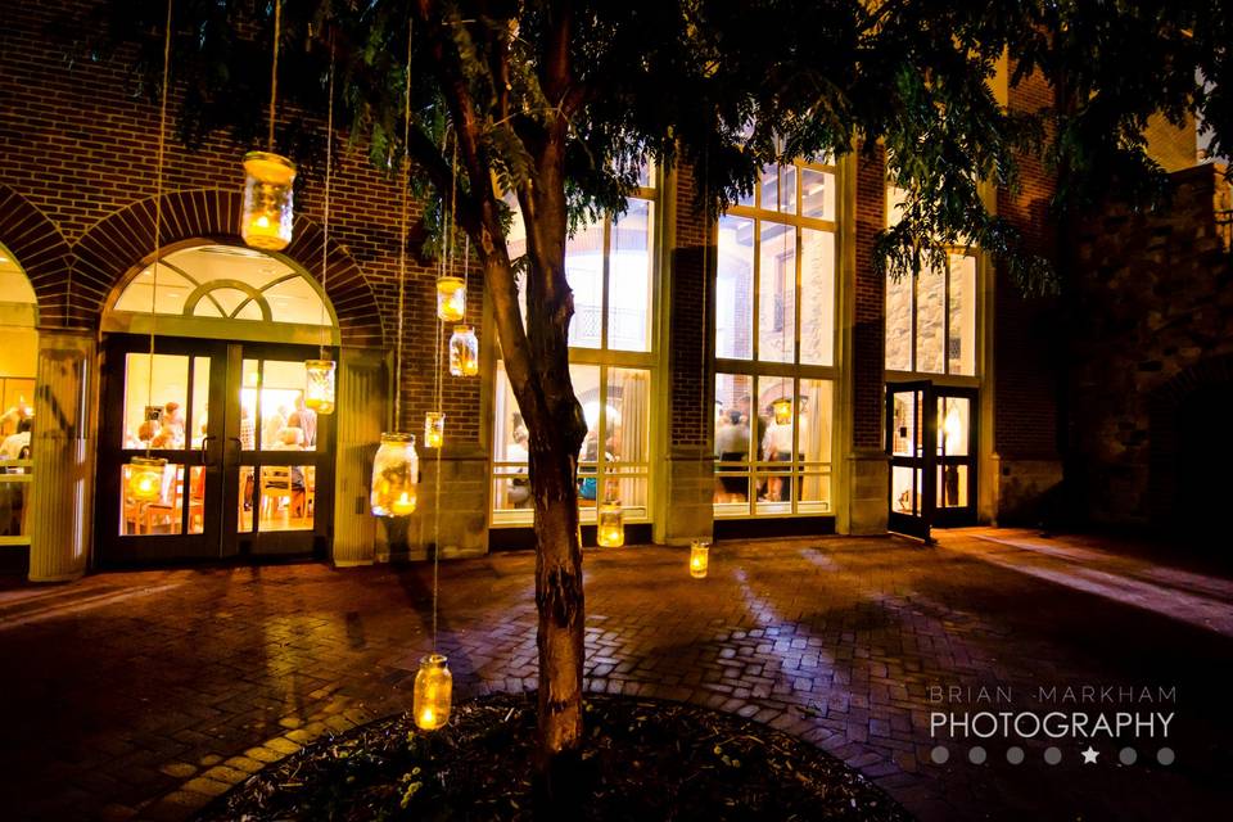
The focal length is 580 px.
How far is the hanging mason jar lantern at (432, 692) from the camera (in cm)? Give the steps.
Edges: (435, 652), (432, 731)
Real size ~ 34.3 cm
Apparent size = sqrt((435 - 432)**2 + (731 - 652)**2) = 79 px
Depth = focal length * real size / apparent size = 580 * 34.3 / 79 = 251.8 cm
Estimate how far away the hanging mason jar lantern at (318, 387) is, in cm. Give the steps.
Edges: (320, 359), (320, 415)
Real size ~ 33.8 cm
Apparent size = 415 - 359 = 56 px
Depth = focal length * real size / apparent size = 580 * 33.8 / 56 = 350.1 cm
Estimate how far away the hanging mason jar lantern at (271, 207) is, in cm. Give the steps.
Edges: (270, 152), (266, 250)
Real size ~ 37.8 cm
Apparent size = sqrt((270 - 266)**2 + (250 - 152)**2) = 98 px
Depth = focal length * real size / apparent size = 580 * 37.8 / 98 = 223.7 cm
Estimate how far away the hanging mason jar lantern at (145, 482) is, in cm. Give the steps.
Edges: (149, 458), (149, 502)
Real size ~ 19.9 cm
Apparent size = 502 - 458 = 44 px
Depth = focal length * real size / apparent size = 580 * 19.9 / 44 = 262.3 cm
